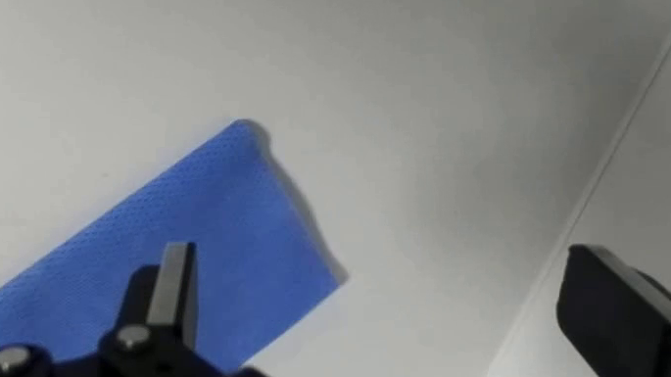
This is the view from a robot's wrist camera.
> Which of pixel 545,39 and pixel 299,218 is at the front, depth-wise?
Pixel 299,218
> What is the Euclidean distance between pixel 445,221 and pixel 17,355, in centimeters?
39.8 centimetres
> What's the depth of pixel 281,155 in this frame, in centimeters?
40.0 centimetres
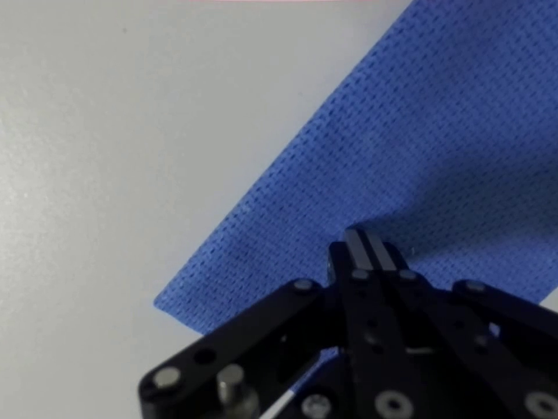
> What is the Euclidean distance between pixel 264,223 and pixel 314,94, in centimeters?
5.3 centimetres
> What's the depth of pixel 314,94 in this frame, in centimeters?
16.2 centimetres
